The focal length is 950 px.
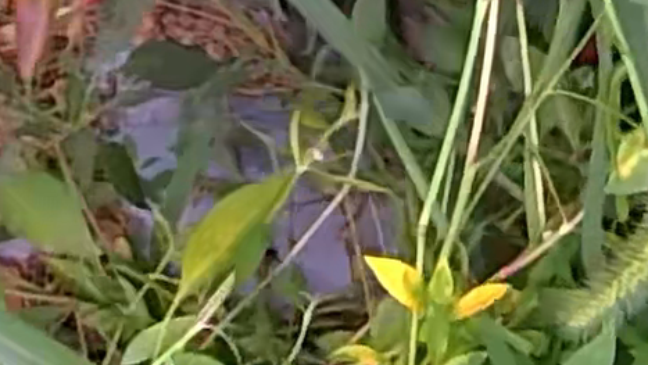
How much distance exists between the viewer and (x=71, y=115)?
603mm

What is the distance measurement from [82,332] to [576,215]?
47.2 centimetres

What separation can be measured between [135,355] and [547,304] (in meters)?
0.262

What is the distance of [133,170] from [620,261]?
49.7cm

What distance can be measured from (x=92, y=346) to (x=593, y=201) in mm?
494

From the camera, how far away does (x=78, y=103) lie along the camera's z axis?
0.604 metres

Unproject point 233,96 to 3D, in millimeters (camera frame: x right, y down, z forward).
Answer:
(-74, -72, 794)

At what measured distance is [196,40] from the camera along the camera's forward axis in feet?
2.795

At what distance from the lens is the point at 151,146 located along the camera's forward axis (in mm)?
749

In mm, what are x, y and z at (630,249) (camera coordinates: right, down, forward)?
(104, 23, 317)

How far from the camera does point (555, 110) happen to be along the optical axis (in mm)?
416

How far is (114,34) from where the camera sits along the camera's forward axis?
0.616 metres

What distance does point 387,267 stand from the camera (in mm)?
405

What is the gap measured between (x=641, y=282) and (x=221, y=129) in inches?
20.60

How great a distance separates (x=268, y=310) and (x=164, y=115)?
0.247 m

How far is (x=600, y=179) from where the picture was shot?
1.242ft

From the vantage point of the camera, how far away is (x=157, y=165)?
0.748 meters

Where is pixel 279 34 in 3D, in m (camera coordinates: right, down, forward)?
(-0.038, -0.128, 0.814)
